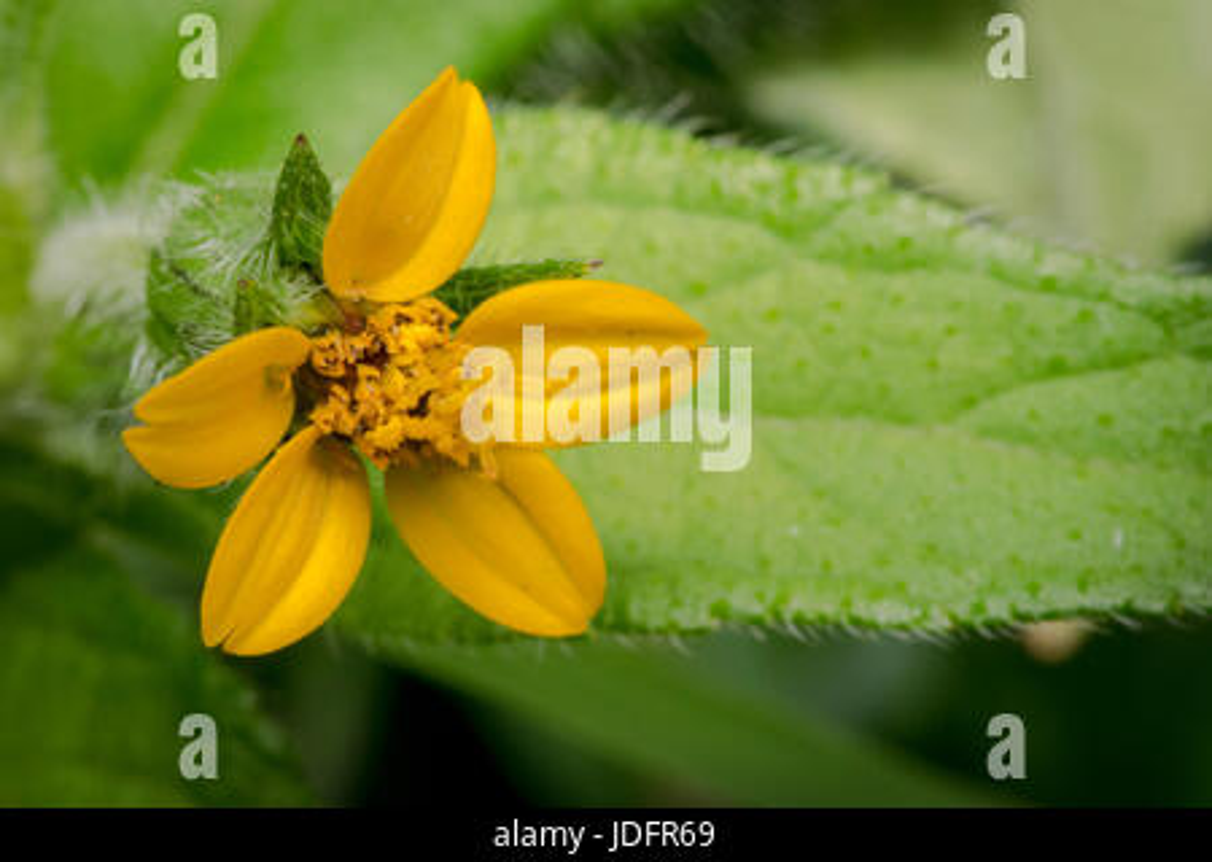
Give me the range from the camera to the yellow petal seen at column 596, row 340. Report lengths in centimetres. 8
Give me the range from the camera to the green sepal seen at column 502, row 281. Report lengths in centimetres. 8
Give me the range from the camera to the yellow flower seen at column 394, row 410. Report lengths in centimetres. 8
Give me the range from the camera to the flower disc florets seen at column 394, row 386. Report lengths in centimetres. 8
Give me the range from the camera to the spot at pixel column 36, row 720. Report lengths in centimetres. 11
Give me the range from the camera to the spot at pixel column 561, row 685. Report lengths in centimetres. 11
